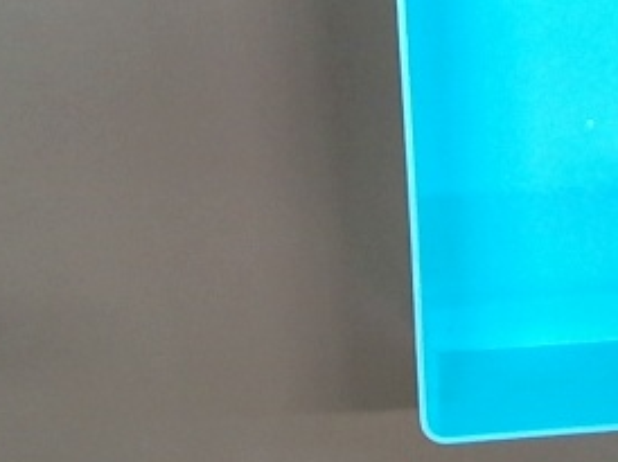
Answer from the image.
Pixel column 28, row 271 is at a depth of 59.6cm.
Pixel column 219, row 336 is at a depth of 60.1cm.
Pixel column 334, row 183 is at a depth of 56.6cm.
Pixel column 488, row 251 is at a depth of 57.2cm.
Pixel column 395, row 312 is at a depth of 58.8cm.
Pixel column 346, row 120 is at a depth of 55.4cm.
